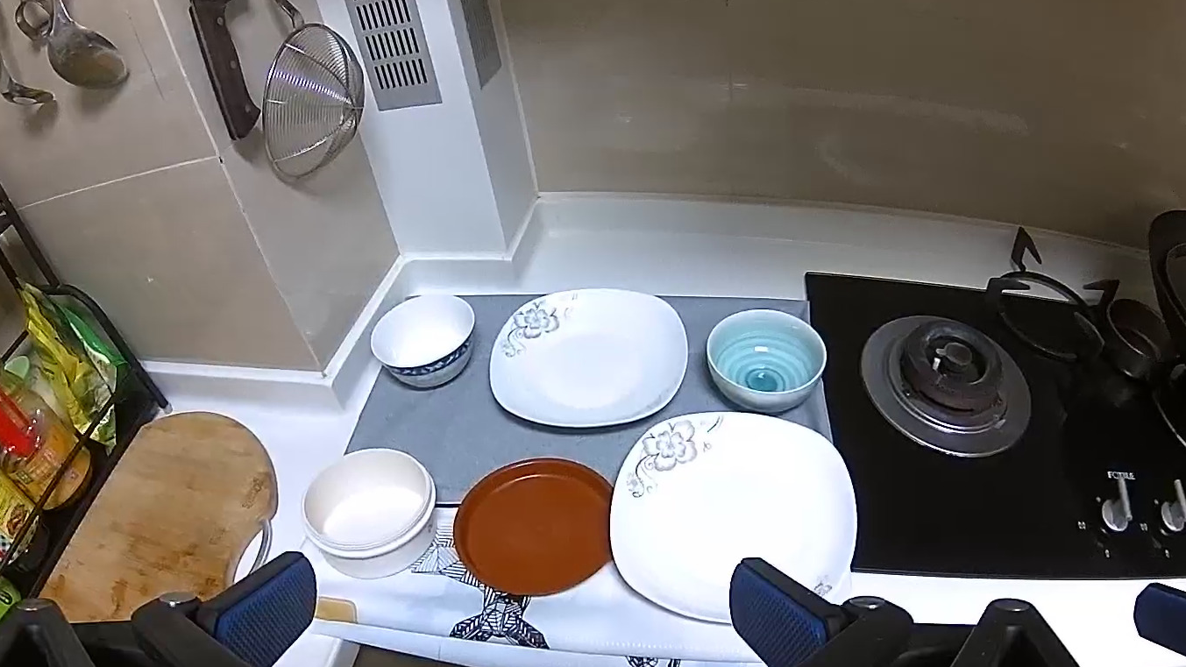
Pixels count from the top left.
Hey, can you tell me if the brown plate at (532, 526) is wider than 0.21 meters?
No
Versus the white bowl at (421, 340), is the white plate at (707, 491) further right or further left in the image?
Right
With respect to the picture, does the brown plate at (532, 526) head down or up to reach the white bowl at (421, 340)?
Up
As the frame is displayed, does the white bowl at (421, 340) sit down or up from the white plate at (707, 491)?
Up
